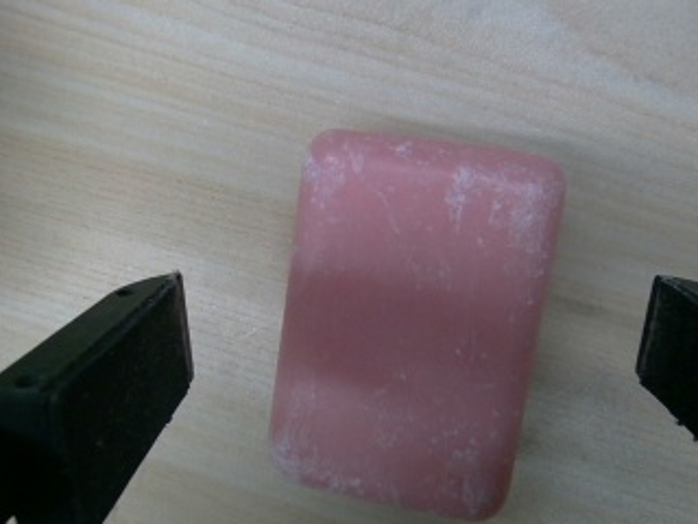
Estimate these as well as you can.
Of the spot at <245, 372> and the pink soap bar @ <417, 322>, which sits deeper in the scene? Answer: The spot at <245, 372>
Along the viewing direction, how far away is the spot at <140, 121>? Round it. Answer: ~13 centimeters
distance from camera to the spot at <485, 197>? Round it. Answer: ~9 centimeters
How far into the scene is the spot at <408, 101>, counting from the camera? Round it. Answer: ~12 centimeters
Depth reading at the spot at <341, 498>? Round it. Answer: ~13 centimeters
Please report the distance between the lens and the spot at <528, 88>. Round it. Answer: ~11 centimeters
